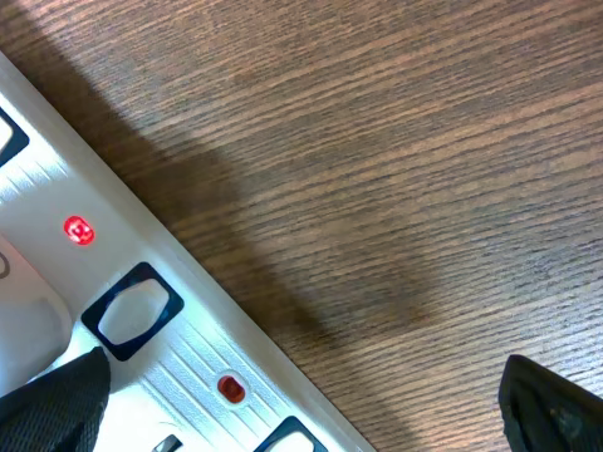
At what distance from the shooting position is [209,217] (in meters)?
0.116

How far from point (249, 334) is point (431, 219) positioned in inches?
2.30

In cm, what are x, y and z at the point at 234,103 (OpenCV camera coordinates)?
(-1.8, -3.3, 11.0)

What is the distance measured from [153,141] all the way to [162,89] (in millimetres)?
14

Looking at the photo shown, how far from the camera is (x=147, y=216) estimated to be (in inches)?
4.35

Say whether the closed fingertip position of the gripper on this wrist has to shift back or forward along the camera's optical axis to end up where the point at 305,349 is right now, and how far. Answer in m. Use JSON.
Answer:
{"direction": "forward", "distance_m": 0.025}

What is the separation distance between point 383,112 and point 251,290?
62 millimetres

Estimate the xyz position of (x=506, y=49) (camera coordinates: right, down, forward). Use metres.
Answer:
(0.052, -0.045, 0.102)

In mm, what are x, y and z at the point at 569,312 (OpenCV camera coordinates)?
(74, 24, 111)

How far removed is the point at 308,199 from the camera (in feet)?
0.369

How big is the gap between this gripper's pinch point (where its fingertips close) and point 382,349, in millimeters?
33

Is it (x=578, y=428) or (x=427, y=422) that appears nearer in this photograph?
(x=578, y=428)

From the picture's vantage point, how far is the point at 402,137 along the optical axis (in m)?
0.108

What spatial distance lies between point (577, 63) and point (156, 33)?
0.109 m

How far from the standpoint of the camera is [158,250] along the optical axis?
10.1 centimetres

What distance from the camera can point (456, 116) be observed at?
0.346 ft

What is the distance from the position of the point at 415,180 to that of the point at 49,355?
0.095m

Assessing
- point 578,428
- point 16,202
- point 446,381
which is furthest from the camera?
point 446,381

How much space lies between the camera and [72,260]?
0.099 metres

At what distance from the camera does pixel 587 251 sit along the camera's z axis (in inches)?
4.26

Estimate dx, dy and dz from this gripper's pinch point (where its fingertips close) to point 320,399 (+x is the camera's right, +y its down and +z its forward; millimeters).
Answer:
(5, 15, 21)

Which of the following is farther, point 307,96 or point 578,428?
point 307,96

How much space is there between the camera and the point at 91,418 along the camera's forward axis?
0.288ft

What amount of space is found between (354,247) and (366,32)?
5.7 centimetres

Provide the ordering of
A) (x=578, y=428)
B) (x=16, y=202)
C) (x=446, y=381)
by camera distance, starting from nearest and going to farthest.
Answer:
(x=578, y=428)
(x=16, y=202)
(x=446, y=381)

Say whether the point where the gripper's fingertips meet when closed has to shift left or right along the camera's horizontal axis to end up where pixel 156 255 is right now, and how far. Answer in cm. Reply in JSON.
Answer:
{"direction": "left", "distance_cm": 3.6}

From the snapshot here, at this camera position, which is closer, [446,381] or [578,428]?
[578,428]
